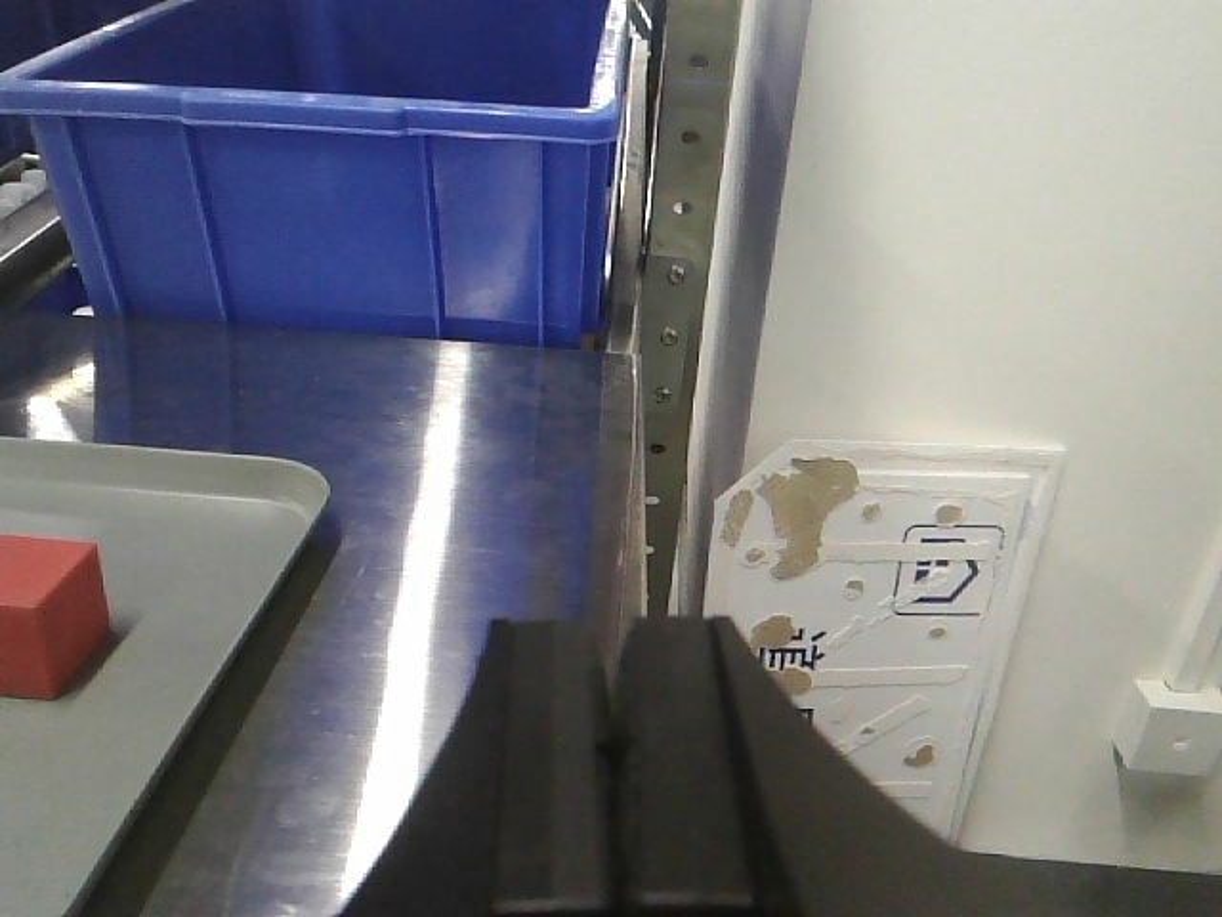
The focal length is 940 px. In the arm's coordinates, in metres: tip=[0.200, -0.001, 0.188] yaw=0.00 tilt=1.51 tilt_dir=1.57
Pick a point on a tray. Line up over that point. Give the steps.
Tray: at (170, 574)
Spot straight below the gripper: below the image
Error right in the image ~ -0.153 m
Error up in the image ~ 0.194 m
Image right, in the arm's axes = (cos(yaw), sin(yaw)) = (cos(0.00), sin(0.00)) = (1.000, 0.000)
Image up, in the arm's axes = (-sin(yaw), cos(yaw)) = (0.000, 1.000)
Move = error right * image right + error up * image up = -0.153 * (1.000, 0.000) + 0.194 * (0.000, 1.000) = (-0.153, 0.194) m
New position = tip + move = (0.200, -0.001) + (-0.153, 0.194) = (0.047, 0.193) m
Length of the move = sqrt((-0.153)**2 + 0.194**2) = 0.247 m
Lined up to begin with (within 0.02 m)? 0.247 >= 0.02, so no
